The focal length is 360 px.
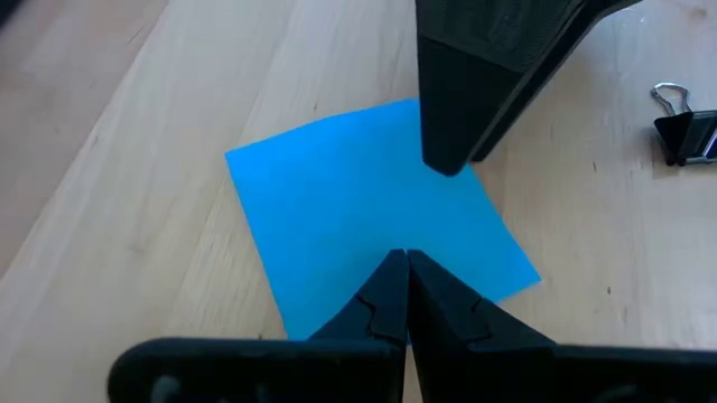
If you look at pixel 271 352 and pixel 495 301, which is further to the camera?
pixel 495 301

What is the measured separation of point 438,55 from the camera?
97 mm

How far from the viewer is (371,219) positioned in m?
0.117

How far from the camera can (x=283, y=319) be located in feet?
0.348

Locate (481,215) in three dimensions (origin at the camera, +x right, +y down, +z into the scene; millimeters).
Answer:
(40, 3, 121)

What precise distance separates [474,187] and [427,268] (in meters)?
0.046

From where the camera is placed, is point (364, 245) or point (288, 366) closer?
point (288, 366)

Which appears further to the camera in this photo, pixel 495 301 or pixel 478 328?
pixel 495 301

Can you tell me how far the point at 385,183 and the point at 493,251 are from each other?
41 millimetres

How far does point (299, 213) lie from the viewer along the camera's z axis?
0.115 metres

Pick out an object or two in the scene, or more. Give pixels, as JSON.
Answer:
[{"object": "black binder clip", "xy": [683, 128]}]

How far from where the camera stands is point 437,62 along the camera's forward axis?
98 millimetres

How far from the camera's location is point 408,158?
0.126m

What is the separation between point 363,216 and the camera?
0.117 metres

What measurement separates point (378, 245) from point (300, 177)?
34 mm

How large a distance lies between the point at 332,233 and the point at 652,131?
138 millimetres

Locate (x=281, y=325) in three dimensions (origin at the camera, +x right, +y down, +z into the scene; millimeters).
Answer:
(-23, 35, 106)

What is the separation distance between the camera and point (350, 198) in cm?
11.9
